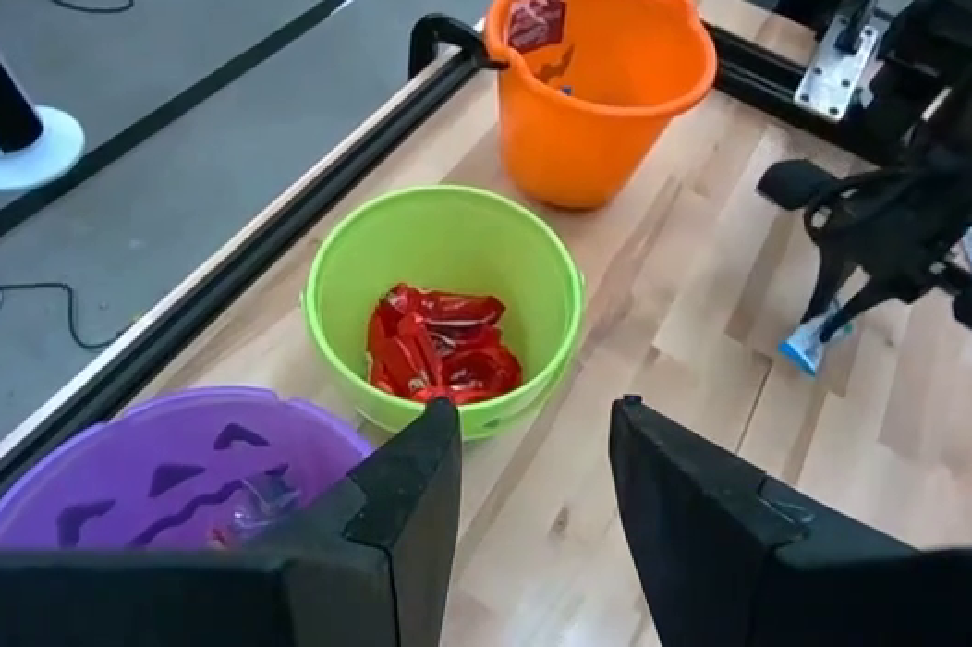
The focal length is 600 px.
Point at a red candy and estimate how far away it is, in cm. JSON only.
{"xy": [438, 354], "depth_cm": 38.8}
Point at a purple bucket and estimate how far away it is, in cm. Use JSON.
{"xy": [135, 488], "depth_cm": 28.6}
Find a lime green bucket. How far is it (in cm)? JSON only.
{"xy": [444, 237], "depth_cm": 38.7}
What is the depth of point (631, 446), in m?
0.093
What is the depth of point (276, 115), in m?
1.674
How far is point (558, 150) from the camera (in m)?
0.433
